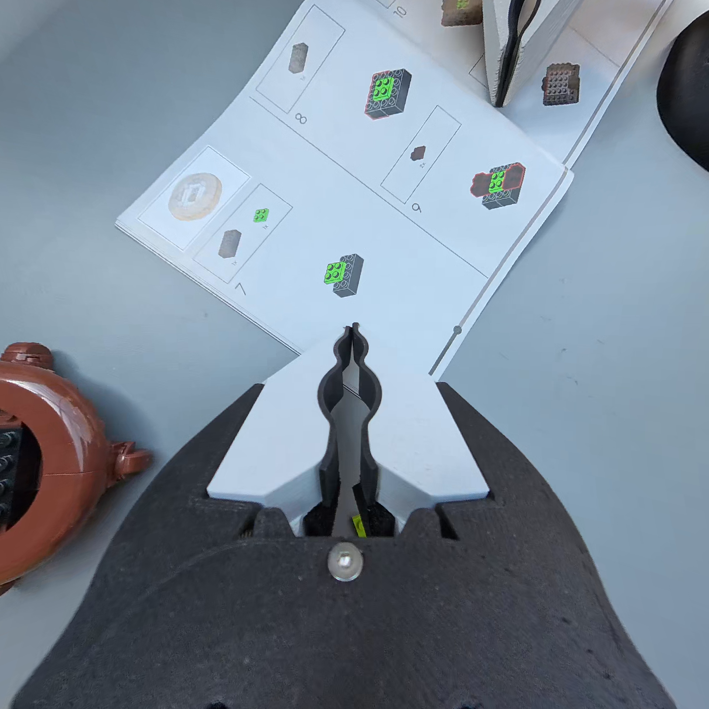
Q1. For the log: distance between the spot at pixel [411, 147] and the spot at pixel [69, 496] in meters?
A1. It's about 0.225m.

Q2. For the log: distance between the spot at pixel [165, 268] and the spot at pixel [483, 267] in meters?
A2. It's about 0.169m.

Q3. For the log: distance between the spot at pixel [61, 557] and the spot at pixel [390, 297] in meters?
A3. It's about 0.187m.

